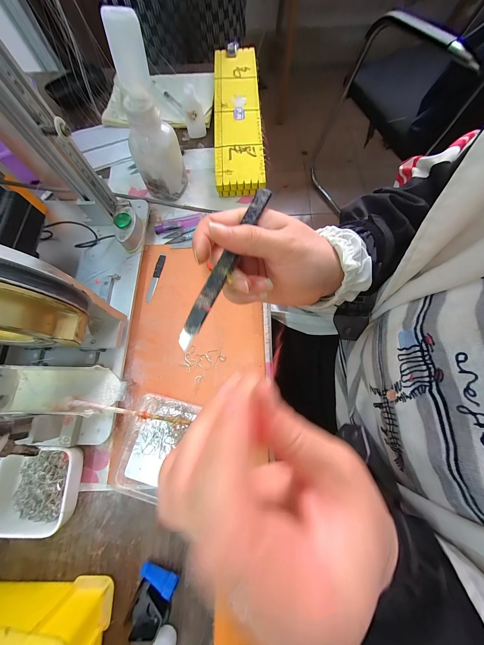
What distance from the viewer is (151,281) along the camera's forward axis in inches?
13.08

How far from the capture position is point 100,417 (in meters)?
0.264

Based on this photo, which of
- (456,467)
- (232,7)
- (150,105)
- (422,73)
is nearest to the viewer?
(456,467)

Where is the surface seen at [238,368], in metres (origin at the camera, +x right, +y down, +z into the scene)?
(-0.004, 0.059, 0.291)

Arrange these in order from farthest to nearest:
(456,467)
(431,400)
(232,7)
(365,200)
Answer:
(232,7)
(365,200)
(431,400)
(456,467)

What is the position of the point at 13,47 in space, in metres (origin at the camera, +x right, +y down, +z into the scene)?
(-0.619, -0.746, 0.607)

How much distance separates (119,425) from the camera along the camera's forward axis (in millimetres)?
279

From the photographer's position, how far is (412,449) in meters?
0.181

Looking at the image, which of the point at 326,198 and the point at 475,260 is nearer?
the point at 475,260

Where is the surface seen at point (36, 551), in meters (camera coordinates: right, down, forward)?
(-0.228, 0.254, 0.248)

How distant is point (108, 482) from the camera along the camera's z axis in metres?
0.263

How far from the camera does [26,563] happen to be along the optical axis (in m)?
0.247

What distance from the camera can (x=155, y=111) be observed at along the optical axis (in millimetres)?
281

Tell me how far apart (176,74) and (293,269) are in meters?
0.560

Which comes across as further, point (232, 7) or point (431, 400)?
point (232, 7)

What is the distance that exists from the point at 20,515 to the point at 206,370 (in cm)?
25.1

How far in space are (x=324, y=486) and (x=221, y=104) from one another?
0.551 meters

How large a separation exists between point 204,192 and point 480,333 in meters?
0.395

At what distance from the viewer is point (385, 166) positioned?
3.606 ft

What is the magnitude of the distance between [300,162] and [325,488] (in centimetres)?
142.8

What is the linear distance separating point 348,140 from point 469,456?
1447mm

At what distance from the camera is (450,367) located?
0.551 feet

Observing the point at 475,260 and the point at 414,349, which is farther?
the point at 414,349
